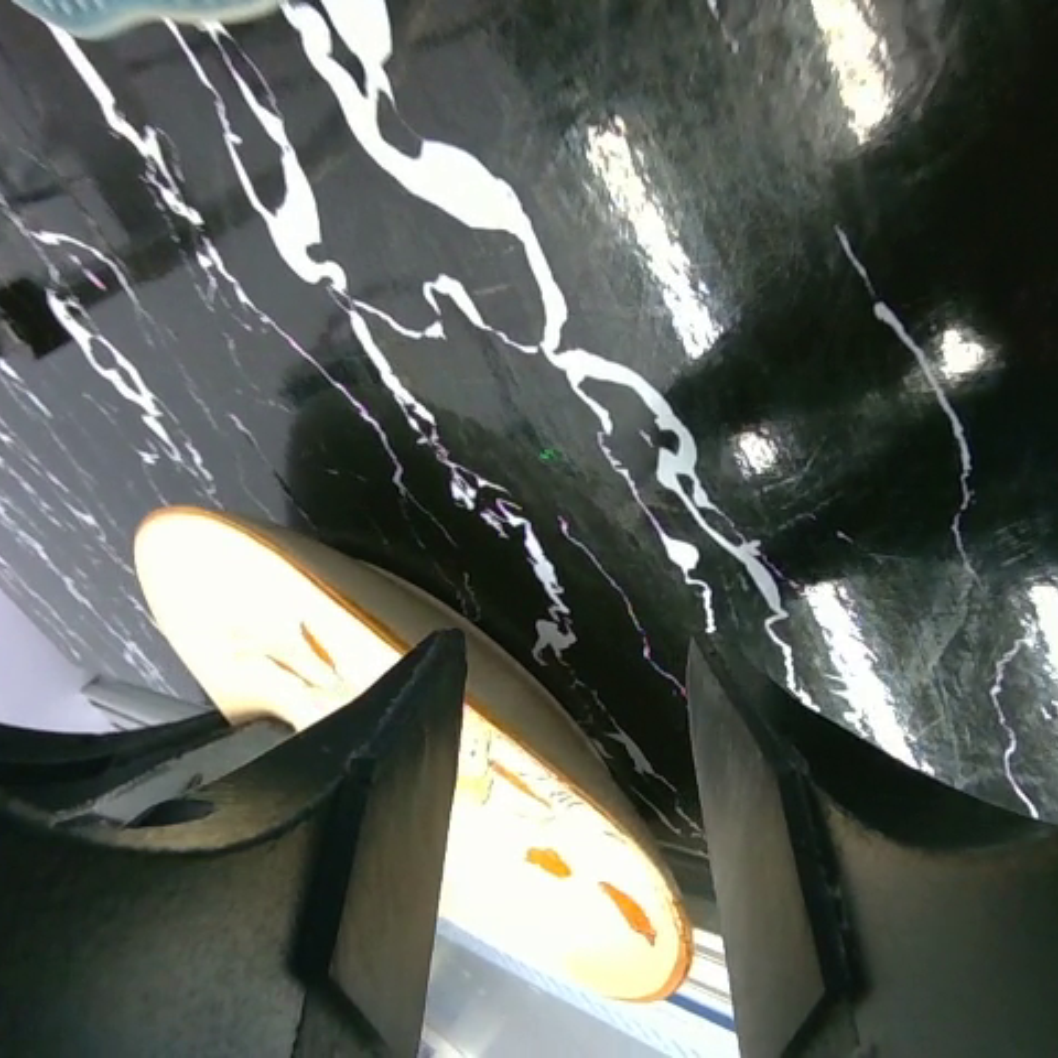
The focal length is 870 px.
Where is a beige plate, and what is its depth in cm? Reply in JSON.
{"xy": [278, 622], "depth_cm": 26.1}
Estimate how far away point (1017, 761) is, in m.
0.138
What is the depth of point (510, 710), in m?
0.192
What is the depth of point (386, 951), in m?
0.092
